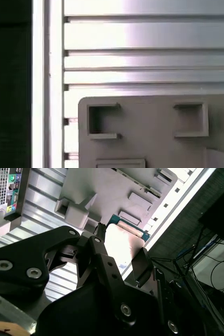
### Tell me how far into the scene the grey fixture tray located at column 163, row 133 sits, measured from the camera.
Depth: 0.354 meters.

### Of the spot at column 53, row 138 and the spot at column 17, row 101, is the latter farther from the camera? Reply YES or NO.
YES

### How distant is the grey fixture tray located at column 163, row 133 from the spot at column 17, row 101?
About 0.993 meters, straight-line.

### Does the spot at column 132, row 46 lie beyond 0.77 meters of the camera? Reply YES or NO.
NO

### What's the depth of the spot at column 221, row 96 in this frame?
It's about 0.354 meters away.

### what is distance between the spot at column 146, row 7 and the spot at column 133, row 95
Looks like 0.104 meters.

